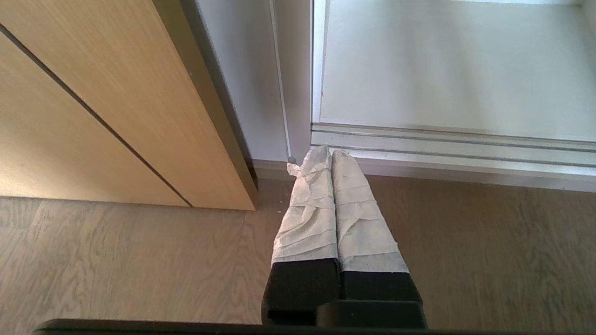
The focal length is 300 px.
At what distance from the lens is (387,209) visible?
2.373 ft

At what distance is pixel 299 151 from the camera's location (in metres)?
0.675
